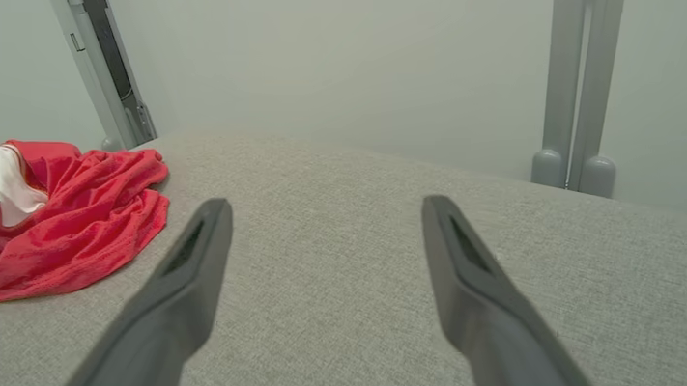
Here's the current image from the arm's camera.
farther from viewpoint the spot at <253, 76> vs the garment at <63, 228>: the spot at <253, 76>
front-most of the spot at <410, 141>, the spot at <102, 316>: the spot at <102, 316>
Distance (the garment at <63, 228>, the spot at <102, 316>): 9.4 cm
